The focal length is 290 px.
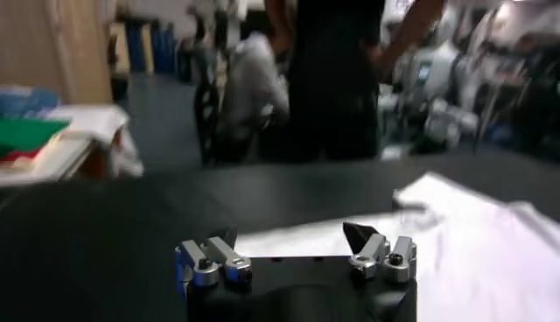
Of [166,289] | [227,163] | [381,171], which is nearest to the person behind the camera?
[166,289]

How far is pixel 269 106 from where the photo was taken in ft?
5.013

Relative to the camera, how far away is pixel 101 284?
36.0 cm

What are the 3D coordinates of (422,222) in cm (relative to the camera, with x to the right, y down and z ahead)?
(26.7, 11.5, 53.9)

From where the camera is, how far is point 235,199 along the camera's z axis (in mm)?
572

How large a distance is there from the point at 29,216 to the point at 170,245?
0.254m

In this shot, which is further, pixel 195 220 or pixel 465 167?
pixel 465 167

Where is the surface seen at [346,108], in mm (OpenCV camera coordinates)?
(203, -165, 887)

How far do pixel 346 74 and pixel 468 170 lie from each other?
0.435 m

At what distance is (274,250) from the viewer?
44.0 centimetres

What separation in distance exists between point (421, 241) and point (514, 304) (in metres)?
0.140

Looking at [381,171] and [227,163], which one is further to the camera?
[227,163]

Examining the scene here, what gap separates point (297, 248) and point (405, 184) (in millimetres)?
366

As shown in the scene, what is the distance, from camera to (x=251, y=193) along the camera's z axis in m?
0.599

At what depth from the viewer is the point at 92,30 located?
6.556ft

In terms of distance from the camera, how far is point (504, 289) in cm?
39.5

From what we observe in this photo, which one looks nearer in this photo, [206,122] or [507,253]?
[507,253]

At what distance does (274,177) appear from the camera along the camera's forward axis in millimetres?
671

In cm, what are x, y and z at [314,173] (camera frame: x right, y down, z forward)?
(8.4, 3.0, 70.4)

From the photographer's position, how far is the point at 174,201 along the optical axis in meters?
0.550

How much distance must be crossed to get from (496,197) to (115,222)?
0.791 meters

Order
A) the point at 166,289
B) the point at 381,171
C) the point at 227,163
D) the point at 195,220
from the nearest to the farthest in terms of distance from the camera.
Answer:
the point at 166,289
the point at 195,220
the point at 381,171
the point at 227,163

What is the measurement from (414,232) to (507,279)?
13.8cm
